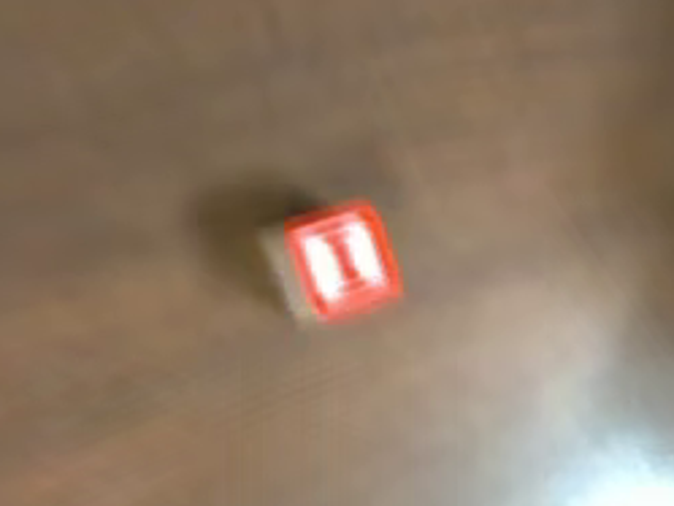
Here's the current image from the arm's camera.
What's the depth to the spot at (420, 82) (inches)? 13.1 in
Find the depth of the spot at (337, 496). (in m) 0.314 m
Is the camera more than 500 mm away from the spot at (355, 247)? No
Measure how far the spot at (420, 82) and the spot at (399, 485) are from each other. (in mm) 149 mm
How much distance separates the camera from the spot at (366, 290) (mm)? 291 mm
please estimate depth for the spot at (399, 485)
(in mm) 321 mm
